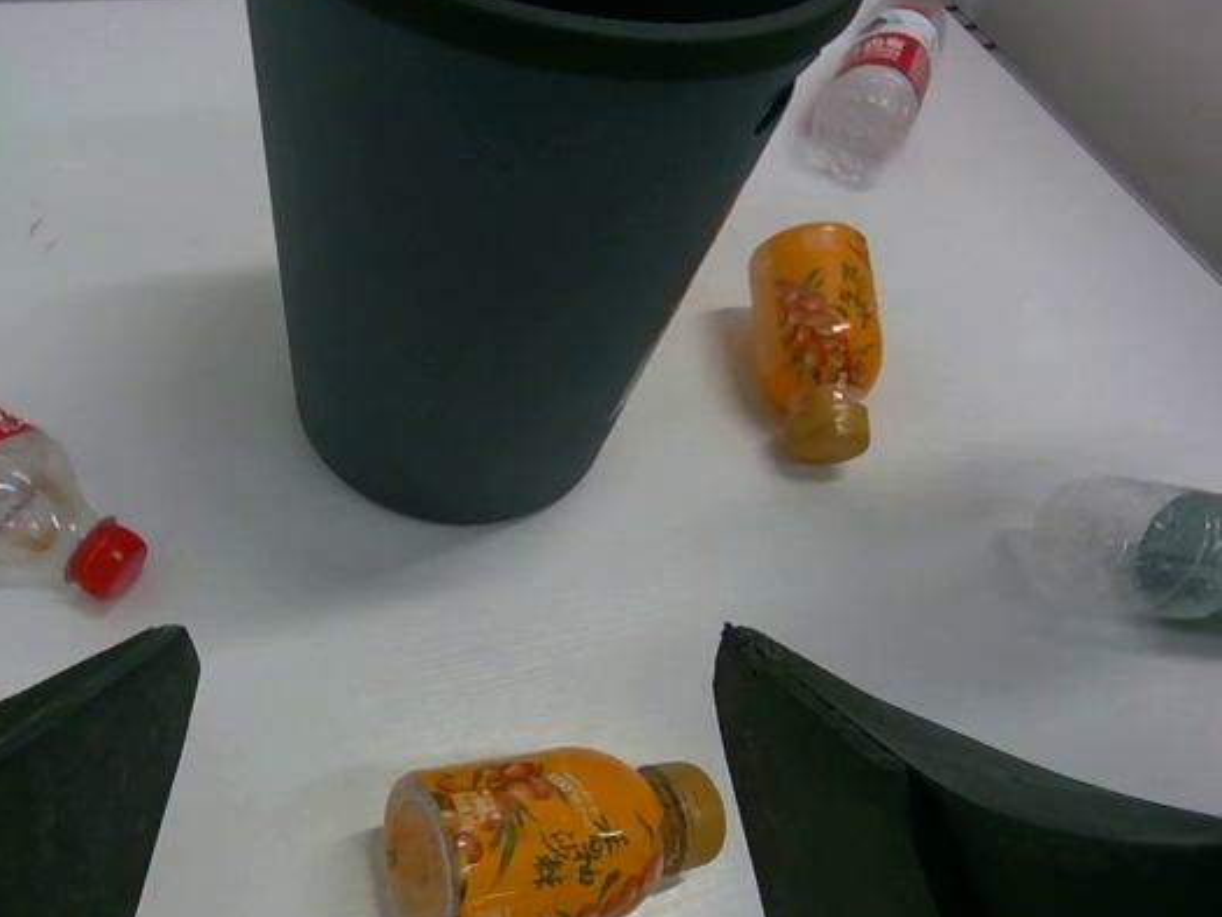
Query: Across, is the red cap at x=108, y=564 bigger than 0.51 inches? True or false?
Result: True.
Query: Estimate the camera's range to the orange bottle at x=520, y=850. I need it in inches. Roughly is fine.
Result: 11
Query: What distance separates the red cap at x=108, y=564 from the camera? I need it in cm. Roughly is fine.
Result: 36
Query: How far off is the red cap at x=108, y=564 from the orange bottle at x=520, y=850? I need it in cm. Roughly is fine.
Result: 20
